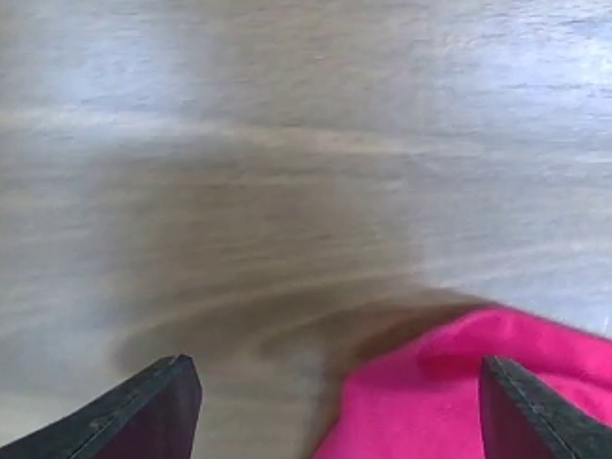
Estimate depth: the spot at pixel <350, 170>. It's about 6.6 in away.
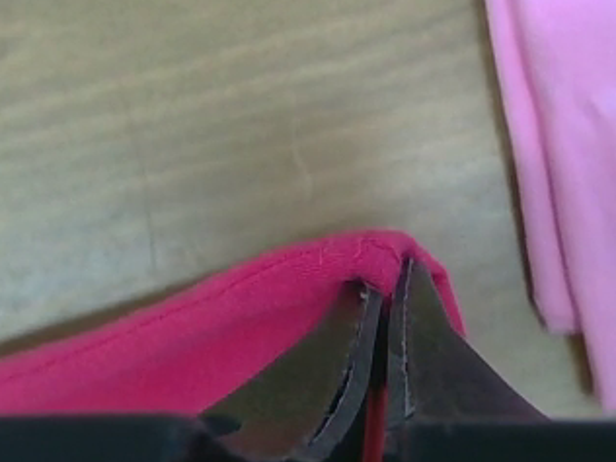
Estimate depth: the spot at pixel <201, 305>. It's about 8.6 in away.
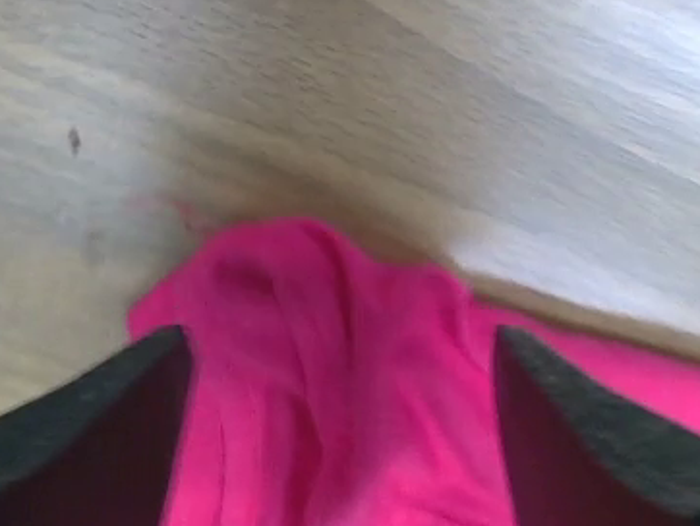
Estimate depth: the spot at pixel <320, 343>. It's about 7.0 in away.
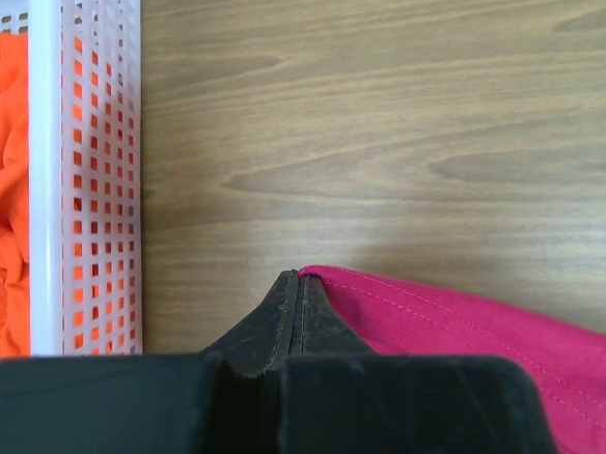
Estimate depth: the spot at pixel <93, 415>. It's about 1.2 in away.
